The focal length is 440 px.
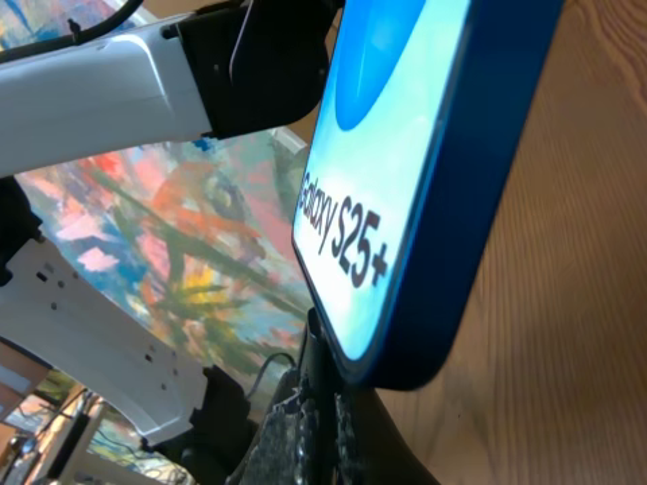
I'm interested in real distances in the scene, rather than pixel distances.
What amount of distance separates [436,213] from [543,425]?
331mm

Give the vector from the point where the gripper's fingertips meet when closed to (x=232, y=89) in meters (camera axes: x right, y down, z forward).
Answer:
(-0.040, -0.107, 0.110)

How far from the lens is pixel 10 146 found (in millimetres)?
221

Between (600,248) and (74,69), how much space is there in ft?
1.250

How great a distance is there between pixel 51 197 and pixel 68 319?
0.891 metres

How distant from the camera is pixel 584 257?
0.360 m

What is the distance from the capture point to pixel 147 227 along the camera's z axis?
107.5 cm

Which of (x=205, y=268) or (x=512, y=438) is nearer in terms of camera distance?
(x=512, y=438)

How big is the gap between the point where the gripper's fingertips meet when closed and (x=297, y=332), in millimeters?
1210

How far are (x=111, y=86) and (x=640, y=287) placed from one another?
1.178ft

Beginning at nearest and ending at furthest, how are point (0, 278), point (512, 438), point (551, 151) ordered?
point (0, 278) < point (512, 438) < point (551, 151)

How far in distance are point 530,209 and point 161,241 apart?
2.991 ft

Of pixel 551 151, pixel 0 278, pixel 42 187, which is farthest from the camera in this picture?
pixel 42 187

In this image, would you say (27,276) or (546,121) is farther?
(546,121)

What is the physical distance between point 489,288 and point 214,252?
0.811 m

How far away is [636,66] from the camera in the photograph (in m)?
0.434

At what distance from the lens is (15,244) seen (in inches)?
11.59

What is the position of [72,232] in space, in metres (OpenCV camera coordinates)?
(-0.659, -0.027, 1.122)

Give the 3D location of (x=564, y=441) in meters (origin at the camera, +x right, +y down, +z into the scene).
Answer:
(0.160, 0.132, 0.293)

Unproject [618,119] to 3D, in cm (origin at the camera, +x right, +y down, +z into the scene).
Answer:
(27.8, -11.7, 41.6)

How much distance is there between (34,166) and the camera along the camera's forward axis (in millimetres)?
232

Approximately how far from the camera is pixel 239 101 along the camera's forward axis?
20.9 centimetres

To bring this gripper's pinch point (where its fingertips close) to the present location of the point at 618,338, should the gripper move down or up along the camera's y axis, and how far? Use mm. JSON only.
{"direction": "down", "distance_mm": 32}

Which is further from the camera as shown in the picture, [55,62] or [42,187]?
[42,187]

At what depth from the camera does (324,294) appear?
6.7cm

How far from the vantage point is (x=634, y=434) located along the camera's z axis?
0.267 metres

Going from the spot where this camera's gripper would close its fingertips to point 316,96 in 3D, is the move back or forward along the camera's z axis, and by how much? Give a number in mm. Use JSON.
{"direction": "forward", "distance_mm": 116}
